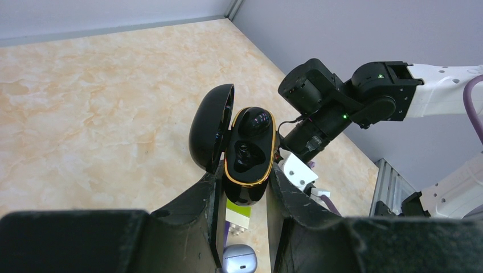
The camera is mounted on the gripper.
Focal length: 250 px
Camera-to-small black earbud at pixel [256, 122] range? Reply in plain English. Looks like 0.12 m.
